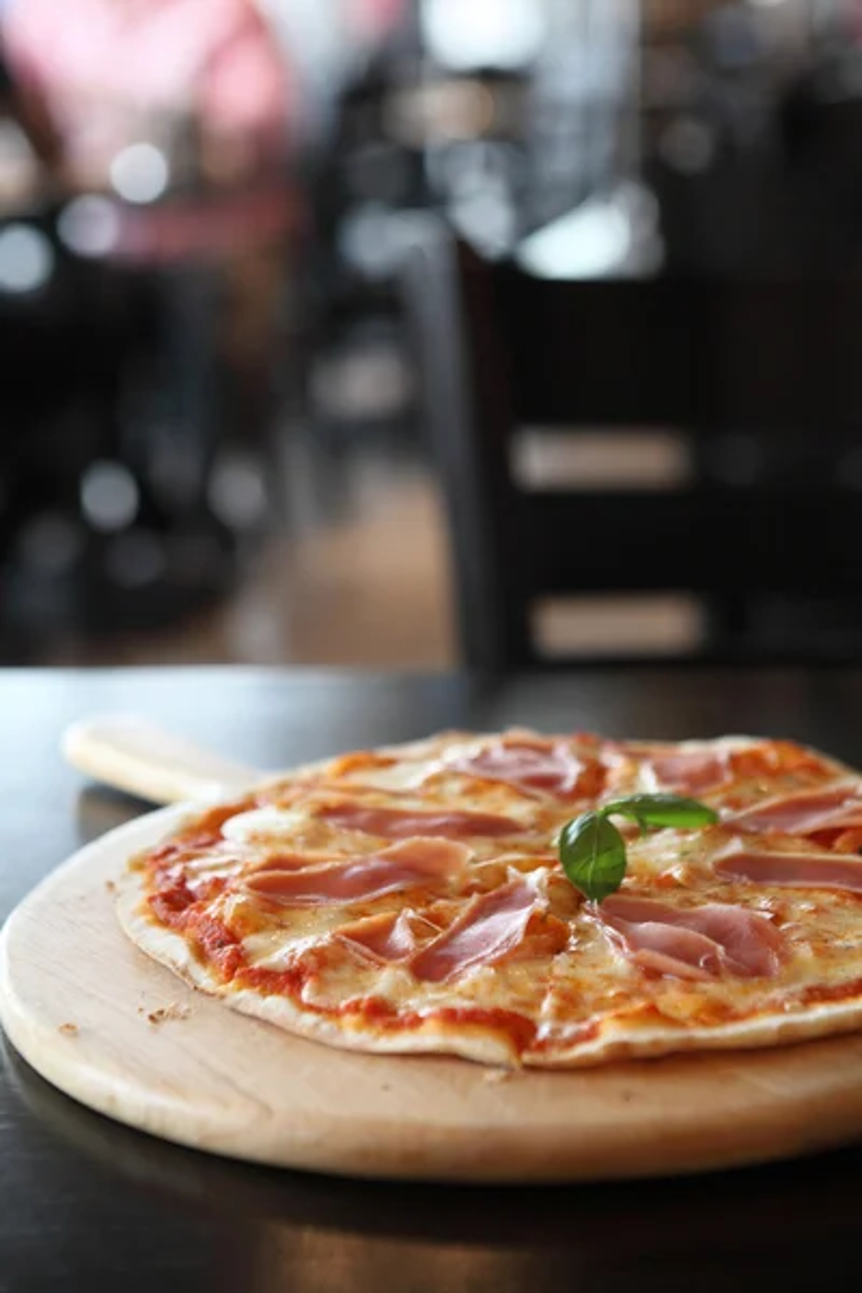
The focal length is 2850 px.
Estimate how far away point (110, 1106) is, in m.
0.91
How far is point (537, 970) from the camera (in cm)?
96.1
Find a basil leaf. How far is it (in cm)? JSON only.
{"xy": [662, 811], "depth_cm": 104.1}
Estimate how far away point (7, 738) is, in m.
1.36
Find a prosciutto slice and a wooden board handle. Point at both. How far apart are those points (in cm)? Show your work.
Prosciutto slice: at (365, 873), depth ≈ 103.8 cm
Wooden board handle: at (151, 761), depth ≈ 122.3 cm
Difference across the image ≈ 10.1 cm
Depth difference = 122.3 - 103.8 = 18.5 cm
Distance = √(difference across the image² + depth difference²) = √(10.1² + 18.5²) = 21.1 cm
